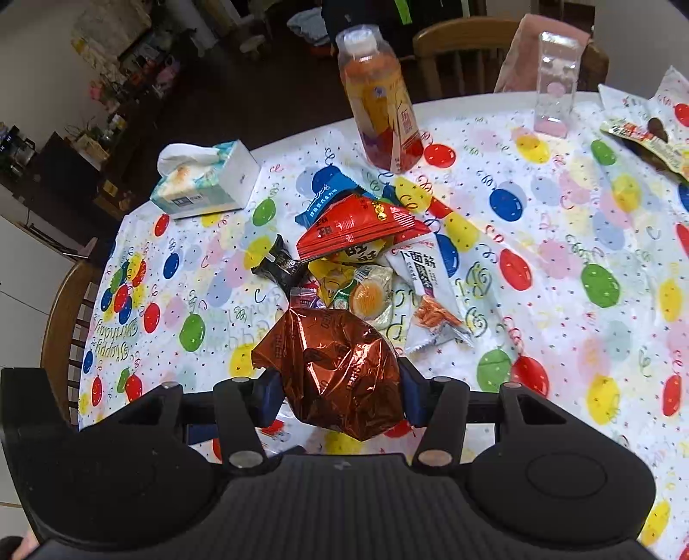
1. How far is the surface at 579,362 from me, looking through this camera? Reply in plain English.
The camera is separated from the surface at 579,362 by 22.9 cm.
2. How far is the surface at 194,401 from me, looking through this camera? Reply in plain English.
The camera is separated from the surface at 194,401 by 8.2 cm.
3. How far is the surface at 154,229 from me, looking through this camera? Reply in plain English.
The camera is separated from the surface at 154,229 by 51.5 cm.
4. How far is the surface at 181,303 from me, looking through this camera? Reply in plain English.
The camera is separated from the surface at 181,303 by 41.7 cm.
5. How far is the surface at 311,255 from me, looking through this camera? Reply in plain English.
The camera is separated from the surface at 311,255 by 27.3 cm.
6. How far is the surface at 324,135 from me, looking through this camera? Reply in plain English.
The camera is separated from the surface at 324,135 by 42.8 cm.
